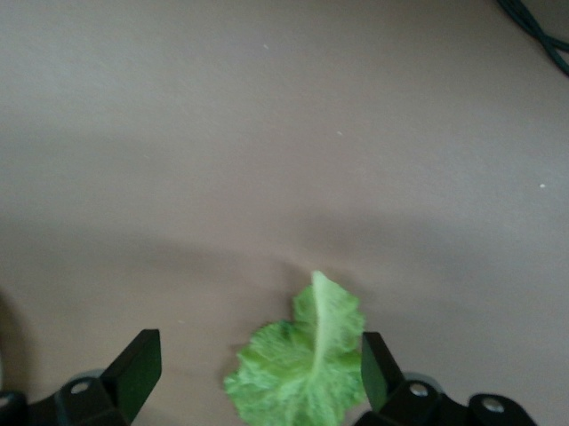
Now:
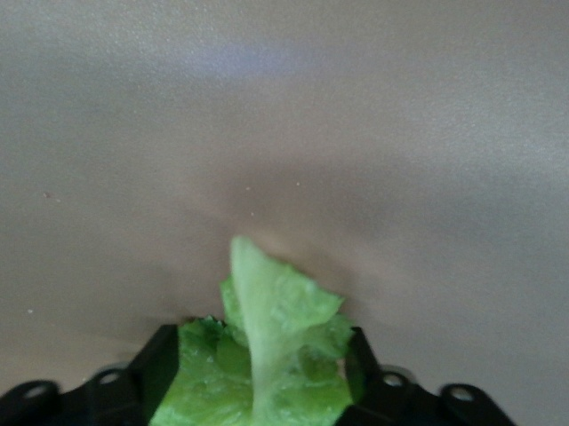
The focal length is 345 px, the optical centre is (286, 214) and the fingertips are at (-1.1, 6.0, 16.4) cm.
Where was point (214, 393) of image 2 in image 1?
[287, 363]
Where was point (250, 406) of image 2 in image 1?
[310, 366]
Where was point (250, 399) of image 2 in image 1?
[310, 363]
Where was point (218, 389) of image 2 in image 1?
[289, 361]
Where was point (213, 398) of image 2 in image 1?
[287, 365]
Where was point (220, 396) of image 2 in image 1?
[291, 364]
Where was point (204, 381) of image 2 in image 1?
[281, 357]
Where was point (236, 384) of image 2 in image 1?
[300, 357]
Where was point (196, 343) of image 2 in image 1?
[275, 336]
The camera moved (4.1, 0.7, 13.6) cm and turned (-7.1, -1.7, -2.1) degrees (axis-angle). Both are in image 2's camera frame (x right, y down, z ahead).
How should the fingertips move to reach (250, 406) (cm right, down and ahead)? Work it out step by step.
Same point in image 1: (310, 366)
Lens distortion: small
Without the rotation = (310, 366) rotated by (7.1, 1.7, 2.1) degrees = (314, 319)
Shift in y = 319 − 406 = -87 px
Pixels from centre = 319 − 214 = 105 px
Depth = (focal length × move down − pixels from centre × move ahead) / shift = (345 × 0.7 − 105 × 13.6) / (-87) = (241.5 − 1428) / (-87) = -1186.5 / (-87) = 13.6 cm
Right of the camera = (x − centre x) × depth / focal length = (250 − 286) × 13.6 / 345 = -1.4 cm
Down from the camera = (y − centre y) × depth / focal length = (406 − 214) × 13.6 / 345 = 7.6 cm
Offset = (right, down, depth) − fingertips = (-1.4, 7.6, 13.6) − (-1.1, 6.0, 16.4) = (-0.3, 1.6, -2.8) cm
Is that point where the fingertips would close? maybe
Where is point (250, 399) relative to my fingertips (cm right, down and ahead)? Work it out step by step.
Same point in image 1: (310, 363)
Lens distortion: small
Without the rotation = (310, 363) rotated by (7.1, 1.7, 2.1) degrees = (315, 316)
Shift in y = 316 − 399 = -83 px
Pixels from centre = 316 − 214 = 102 px
Depth = (focal length × move down − pixels from centre × move ahead) / shift = (345 × 0.7 − 102 × 13.6) / (-83) = (241.5 − 1387.2) / (-83) = -1145.7 / (-83) = 13.8 cm
Right of the camera ≈ -1.5 cm
Down from the camera ≈ 7.5 cm
Offset = (right, down, depth) − fingertips = (-1.5, 7.5, 13.8) − (-1.1, 6.0, 16.4) = (-0.4, 1.5, -2.6) cm
Is that point where the fingertips would close? maybe
